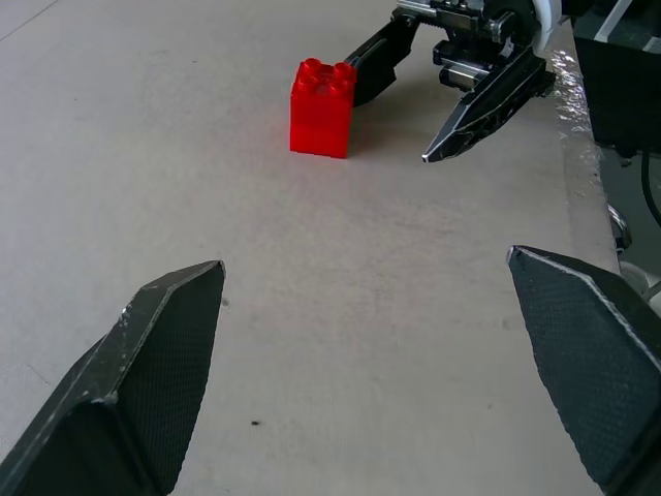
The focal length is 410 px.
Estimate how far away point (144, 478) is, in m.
0.065
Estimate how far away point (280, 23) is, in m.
0.312
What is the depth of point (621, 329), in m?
0.063
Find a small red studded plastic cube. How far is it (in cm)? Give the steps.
Pixel: (322, 92)
Endpoints: (315, 153), (326, 65)
Span in pixels = sqrt((326 - 315)^2 + (153 - 65)^2) = 89 px
Physical span ≈ 4.6 cm
Distance from the camera = focal length * physical span / span in pixels = 410 * 4.6 / 89 = 21.2 cm
